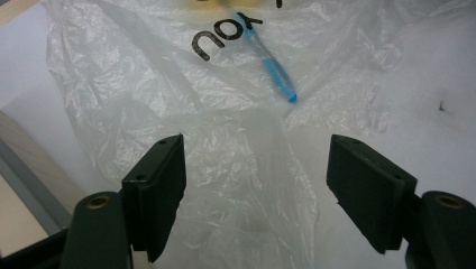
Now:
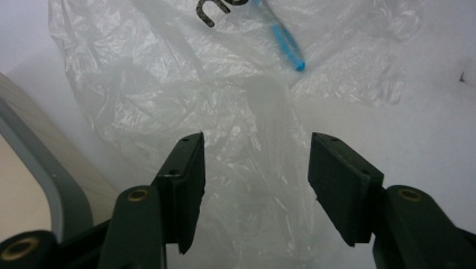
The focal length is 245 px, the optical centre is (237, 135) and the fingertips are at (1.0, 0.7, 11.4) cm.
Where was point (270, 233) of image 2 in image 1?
out of view
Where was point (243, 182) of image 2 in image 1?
[243, 217]
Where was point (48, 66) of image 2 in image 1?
[47, 102]
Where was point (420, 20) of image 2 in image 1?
[400, 53]
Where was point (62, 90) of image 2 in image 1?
[61, 126]
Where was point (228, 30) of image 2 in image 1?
[223, 64]
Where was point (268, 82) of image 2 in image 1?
[263, 113]
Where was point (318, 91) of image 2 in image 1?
[310, 121]
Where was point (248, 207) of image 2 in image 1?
[251, 243]
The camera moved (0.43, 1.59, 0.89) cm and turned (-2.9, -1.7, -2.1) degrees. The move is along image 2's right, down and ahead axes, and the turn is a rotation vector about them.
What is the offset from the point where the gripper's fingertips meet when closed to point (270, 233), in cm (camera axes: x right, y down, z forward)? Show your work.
Same point in image 1: out of view, so can't triangulate
Depth by eye ≈ 15.1 cm
Right of the camera = (x - centre x) × depth / focal length = (270 - 237) × 15.1 / 245 = 2.0 cm
Down from the camera = (y - centre y) × depth / focal length = (233 - 135) × 15.1 / 245 = 6.0 cm
From the fingertips = (right, down, depth) - fingertips = (2.0, 6.0, 15.1) - (1.0, 0.7, 11.4) = (1.0, 5.3, 3.7) cm
Between the fingers? no
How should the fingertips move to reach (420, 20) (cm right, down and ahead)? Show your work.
Same point in image 1: (400, 53)
Lens distortion: small
With the camera's turn undone = (400, 53) rotated by (2.9, 1.7, 2.1) degrees = (417, 44)
Parallax in y = 44 - 20 = 24 px
Pixels from centre = 44 - 135 = -91 px
Depth = (focal length × move down - pixels from centre × move ahead) / parallax = (245 × 1.59 - (-91) × 0.89) / 24 = (389.55 - (-80.99)) / 24 = 470.54 / 24 = 19.6 cm
Right of the camera ≈ 14.8 cm
Down from the camera ≈ -9.3 cm
From the fingertips = (right, down, depth) - fingertips = (14.8, -9.3, 19.6) - (1.0, 0.7, 11.4) = (13.8, -10.0, 8.2) cm
Between the fingers? no
